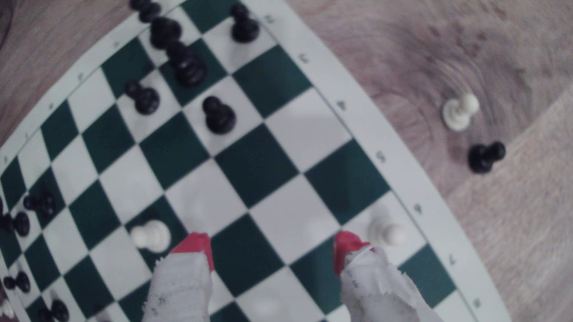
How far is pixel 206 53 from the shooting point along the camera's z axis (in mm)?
221

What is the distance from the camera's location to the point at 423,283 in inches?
7.72

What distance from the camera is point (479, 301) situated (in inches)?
7.56

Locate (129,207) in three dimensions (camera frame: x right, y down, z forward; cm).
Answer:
(-10.6, 2.4, 20.6)

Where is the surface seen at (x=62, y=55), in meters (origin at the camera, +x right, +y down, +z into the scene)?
(-0.195, -0.093, 0.224)

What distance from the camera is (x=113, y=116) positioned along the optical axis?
216 mm

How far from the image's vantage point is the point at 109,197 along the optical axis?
20.7cm

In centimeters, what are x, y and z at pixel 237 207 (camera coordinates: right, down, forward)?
(-3.6, 2.2, 20.6)

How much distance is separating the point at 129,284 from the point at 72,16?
0.752 ft

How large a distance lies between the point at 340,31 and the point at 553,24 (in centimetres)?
21.0

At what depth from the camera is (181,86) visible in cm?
21.8

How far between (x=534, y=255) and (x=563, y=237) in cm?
3.5

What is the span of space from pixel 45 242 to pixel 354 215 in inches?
8.67

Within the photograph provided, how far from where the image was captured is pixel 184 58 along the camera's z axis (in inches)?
7.61

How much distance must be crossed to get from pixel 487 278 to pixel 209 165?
0.185m

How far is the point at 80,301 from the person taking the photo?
19.4cm

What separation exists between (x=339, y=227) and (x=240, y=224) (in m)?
0.055

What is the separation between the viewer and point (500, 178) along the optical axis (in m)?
0.206
